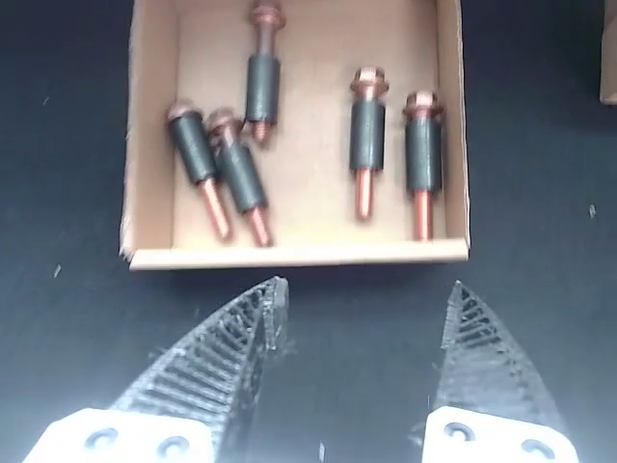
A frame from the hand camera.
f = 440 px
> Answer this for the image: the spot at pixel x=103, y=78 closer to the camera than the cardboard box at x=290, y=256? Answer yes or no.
No.
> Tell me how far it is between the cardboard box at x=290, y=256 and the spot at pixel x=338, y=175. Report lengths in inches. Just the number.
2.5
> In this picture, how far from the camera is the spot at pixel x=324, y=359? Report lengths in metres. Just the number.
0.233
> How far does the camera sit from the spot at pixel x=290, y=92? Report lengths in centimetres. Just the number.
25.4
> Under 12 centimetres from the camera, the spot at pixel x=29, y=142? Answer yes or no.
No.
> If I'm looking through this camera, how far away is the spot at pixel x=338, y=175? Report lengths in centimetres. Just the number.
24.5
